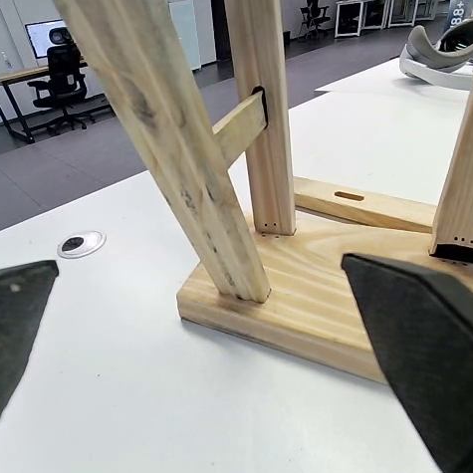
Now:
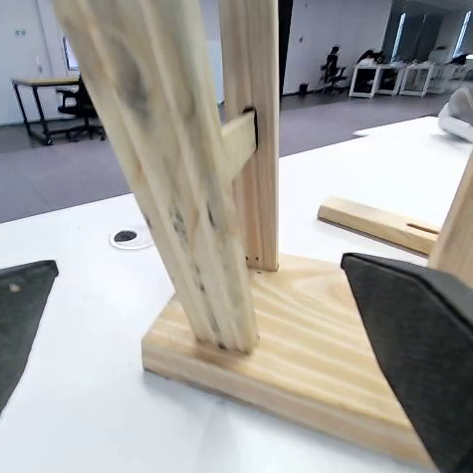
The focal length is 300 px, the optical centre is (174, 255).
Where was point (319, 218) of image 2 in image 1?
hidden
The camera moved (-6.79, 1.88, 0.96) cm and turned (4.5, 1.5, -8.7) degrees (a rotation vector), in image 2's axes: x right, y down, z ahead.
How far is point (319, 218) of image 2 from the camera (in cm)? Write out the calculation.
Same point in image 1: hidden, so can't triangulate
Estimated depth ≈ 39.8 cm
